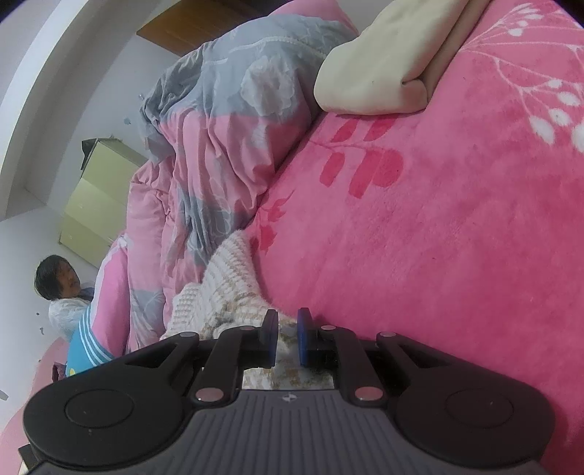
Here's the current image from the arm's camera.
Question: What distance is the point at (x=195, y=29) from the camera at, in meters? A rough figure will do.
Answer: The point at (x=195, y=29) sits about 1.64 m away.

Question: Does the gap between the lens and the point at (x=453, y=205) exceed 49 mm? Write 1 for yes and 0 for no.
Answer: 1

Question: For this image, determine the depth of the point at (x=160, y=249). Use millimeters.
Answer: Roughly 661 mm from the viewpoint.

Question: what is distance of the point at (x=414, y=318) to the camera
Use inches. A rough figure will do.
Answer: It's roughly 4 in from the lens.

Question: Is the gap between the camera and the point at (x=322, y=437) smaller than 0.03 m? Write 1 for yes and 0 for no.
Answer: 0

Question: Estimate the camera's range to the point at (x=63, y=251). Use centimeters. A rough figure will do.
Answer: Depth: 189 cm.

